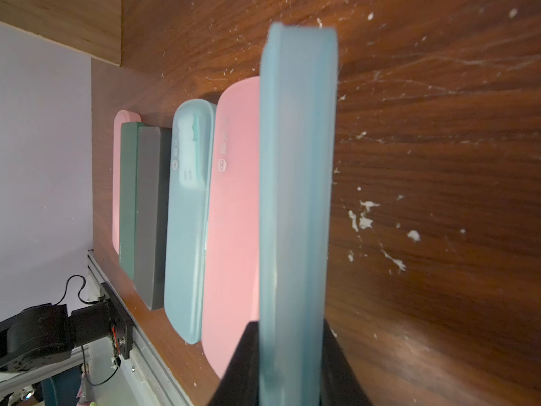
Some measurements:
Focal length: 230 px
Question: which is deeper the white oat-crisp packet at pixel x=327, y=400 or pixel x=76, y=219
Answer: not found

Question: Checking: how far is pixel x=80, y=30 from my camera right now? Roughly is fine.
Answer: 38 centimetres

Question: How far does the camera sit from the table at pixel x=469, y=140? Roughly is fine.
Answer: 9 centimetres

